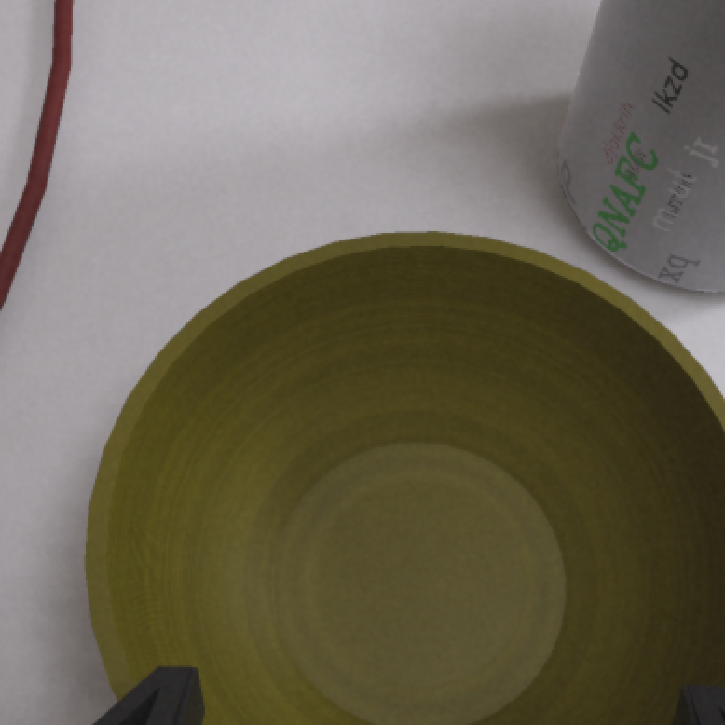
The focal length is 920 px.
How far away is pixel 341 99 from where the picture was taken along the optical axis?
22.9 cm

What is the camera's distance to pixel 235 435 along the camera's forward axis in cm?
16.7

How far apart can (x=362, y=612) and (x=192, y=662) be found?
34 mm

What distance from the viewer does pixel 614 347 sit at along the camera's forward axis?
160mm

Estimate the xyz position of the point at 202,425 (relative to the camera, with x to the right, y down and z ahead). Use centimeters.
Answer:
(-2.8, 1.1, 16.1)

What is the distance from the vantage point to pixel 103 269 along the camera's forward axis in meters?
0.20

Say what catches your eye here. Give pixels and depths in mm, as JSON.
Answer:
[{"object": "bowl", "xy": [431, 561], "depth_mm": 171}]

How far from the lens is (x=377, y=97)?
0.754 feet

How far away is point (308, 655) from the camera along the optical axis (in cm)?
16.3

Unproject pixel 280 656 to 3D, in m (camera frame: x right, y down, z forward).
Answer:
(-0.014, 0.052, 0.161)

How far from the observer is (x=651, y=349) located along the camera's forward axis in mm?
154

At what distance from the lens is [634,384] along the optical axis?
16.0cm

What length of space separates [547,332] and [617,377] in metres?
0.01
